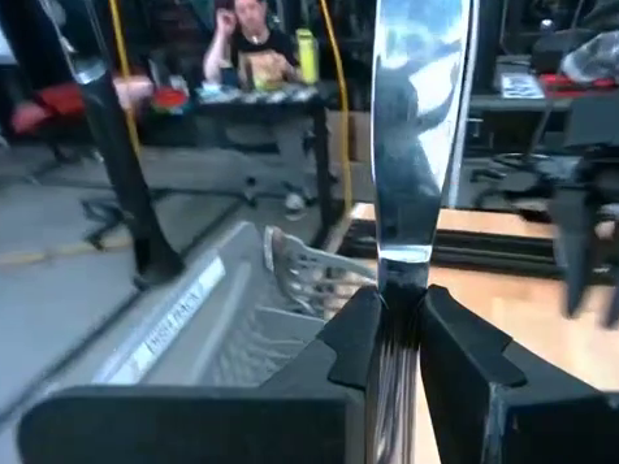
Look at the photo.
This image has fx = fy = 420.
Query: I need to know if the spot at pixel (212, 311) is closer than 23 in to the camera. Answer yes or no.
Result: Yes.
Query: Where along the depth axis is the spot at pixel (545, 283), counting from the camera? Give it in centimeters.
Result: That's 50.4 cm.
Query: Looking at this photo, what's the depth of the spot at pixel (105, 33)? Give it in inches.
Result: 130.8 in.
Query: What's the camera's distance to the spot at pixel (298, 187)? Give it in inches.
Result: It's roughly 104.2 in from the lens.
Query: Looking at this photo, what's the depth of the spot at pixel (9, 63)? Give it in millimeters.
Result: About 3242 mm from the camera.
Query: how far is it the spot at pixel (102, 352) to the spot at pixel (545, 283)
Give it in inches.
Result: My estimate is 66.5 in.
